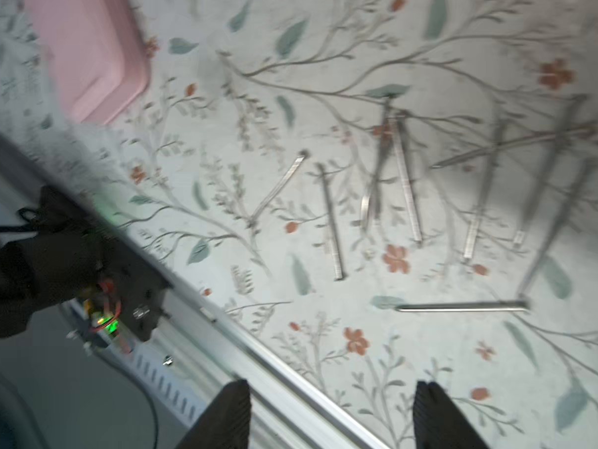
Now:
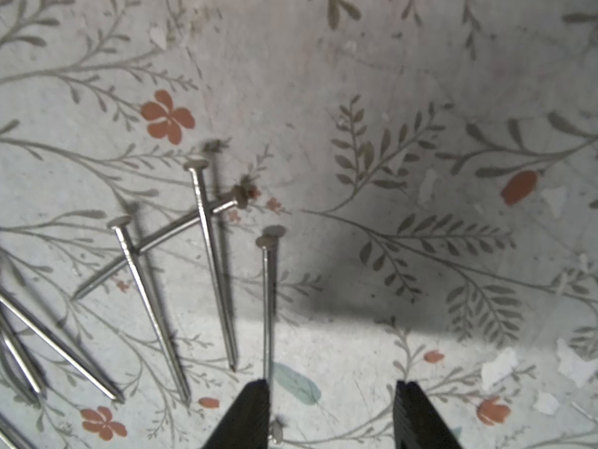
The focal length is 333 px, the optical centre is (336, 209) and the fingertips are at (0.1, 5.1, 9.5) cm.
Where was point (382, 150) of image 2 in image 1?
out of view
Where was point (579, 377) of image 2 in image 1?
out of view
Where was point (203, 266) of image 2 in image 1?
[530, 171]
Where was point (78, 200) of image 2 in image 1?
[469, 110]
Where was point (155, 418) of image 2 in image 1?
[434, 268]
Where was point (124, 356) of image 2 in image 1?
[439, 216]
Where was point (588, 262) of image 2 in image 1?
out of view
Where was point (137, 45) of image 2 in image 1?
[558, 31]
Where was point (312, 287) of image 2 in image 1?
out of view
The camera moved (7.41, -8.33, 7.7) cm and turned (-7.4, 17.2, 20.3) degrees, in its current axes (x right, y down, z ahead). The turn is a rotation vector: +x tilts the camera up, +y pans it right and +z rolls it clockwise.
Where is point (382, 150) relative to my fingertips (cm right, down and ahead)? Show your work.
Same point in image 1: out of view, so can't triangulate
Estimated depth ~ 9.4 cm
Right of the camera = (x - centre x) * depth / focal length = (382 - 336) * 9.4 / 333 = 1.3 cm
Down from the camera = (y - centre y) * depth / focal length = (150 - 209) * 9.4 / 333 = -1.7 cm
From the fingertips = (right, down, depth) - fingertips = (1.3, -1.7, 9.4) - (0.1, 5.1, 9.5) = (1.2, -6.8, -0.1) cm
Between the fingers? no
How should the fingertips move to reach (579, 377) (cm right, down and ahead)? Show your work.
Same point in image 1: out of view, so can't triangulate
Estimated depth ~ 11.6 cm
Right of the camera ~ 8.5 cm
Down from the camera ~ 5.5 cm
From the fingertips = (right, down, depth) - fingertips = (8.5, 5.5, 11.6) - (0.1, 5.1, 9.5) = (8.4, 0.4, 2.1) cm
Between the fingers? no
